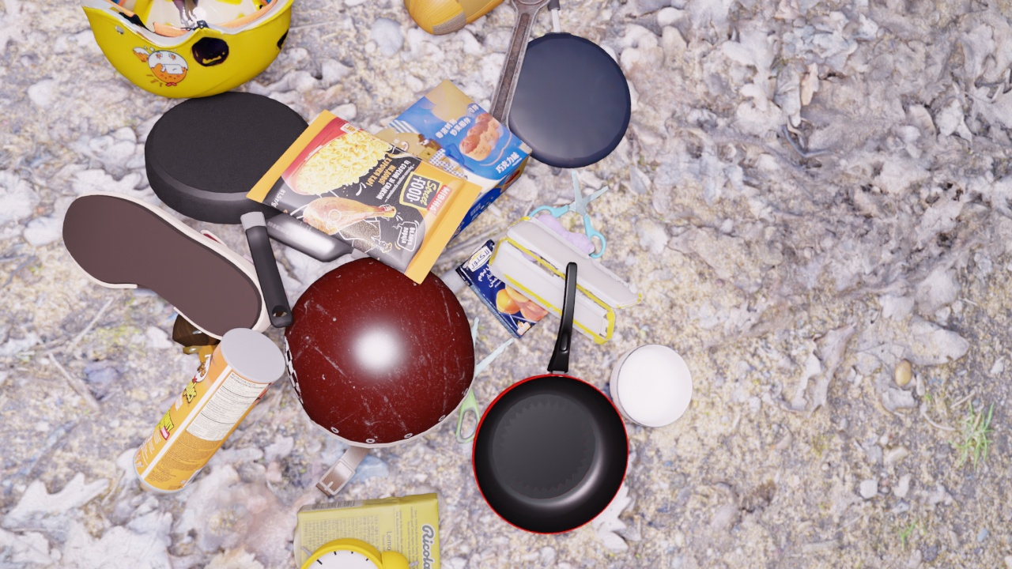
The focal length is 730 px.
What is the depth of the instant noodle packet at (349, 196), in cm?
84.5
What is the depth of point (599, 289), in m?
0.928
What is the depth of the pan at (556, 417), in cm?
96.0
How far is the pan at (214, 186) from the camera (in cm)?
85.1
